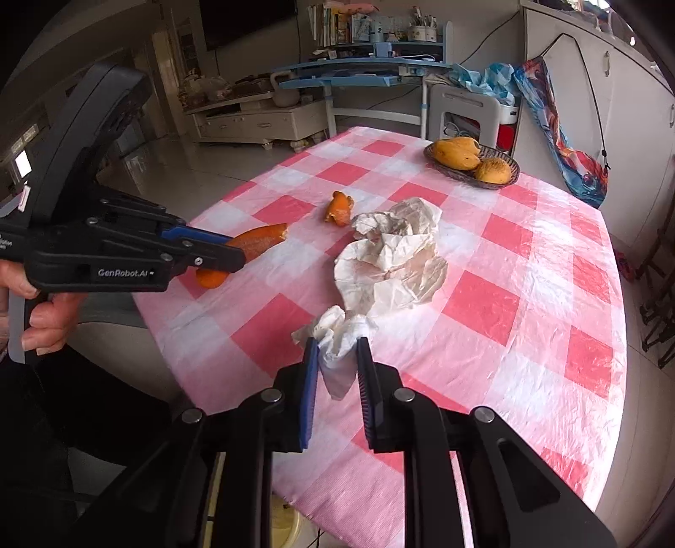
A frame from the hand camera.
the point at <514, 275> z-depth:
19.4 cm
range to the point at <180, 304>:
20.3 cm
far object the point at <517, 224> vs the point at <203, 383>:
The point at <517, 224>
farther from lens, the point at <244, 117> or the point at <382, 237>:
The point at <244, 117>
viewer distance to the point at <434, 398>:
13.9 cm
